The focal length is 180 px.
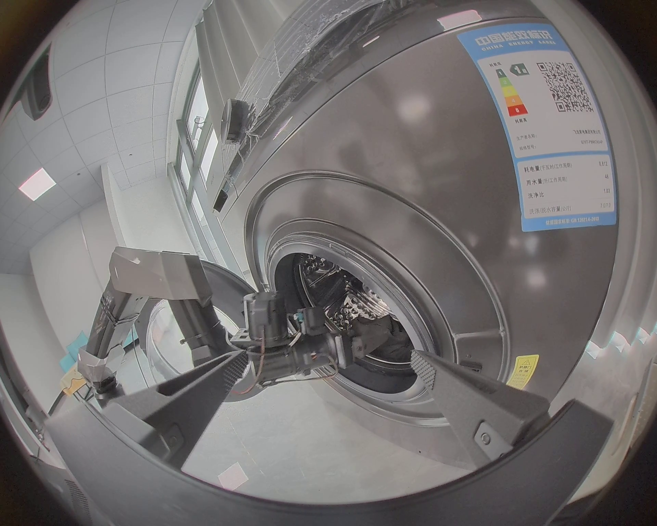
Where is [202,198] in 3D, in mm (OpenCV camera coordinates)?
(-1788, -903, 2099)

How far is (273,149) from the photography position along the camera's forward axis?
6.10 inches

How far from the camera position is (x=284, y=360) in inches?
8.79

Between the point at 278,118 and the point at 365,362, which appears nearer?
the point at 278,118

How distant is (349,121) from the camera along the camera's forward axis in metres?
0.099

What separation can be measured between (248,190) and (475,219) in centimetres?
25.5

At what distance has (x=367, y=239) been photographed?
14.8 centimetres

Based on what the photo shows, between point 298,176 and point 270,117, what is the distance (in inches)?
2.51

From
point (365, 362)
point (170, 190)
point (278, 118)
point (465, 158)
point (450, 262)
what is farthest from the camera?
point (170, 190)

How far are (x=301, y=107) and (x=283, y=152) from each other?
0.156 feet

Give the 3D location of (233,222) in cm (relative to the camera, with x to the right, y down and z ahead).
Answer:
(-19.2, -8.2, 32.6)

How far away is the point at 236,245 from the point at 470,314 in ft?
1.390

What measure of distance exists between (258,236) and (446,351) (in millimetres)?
304

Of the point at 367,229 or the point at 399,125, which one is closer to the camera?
the point at 399,125

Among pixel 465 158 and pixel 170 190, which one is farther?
pixel 170 190

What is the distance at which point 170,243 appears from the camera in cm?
275.6

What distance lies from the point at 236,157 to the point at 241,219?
12.0 cm

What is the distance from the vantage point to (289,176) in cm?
16.4

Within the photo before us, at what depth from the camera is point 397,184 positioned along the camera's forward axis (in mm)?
103

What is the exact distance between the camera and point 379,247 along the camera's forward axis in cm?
14.4

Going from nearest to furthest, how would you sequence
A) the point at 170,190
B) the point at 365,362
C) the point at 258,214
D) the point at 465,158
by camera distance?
the point at 465,158
the point at 258,214
the point at 365,362
the point at 170,190

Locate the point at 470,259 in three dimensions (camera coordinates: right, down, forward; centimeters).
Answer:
(8.8, -0.2, 9.3)

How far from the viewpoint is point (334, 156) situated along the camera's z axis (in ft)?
0.399
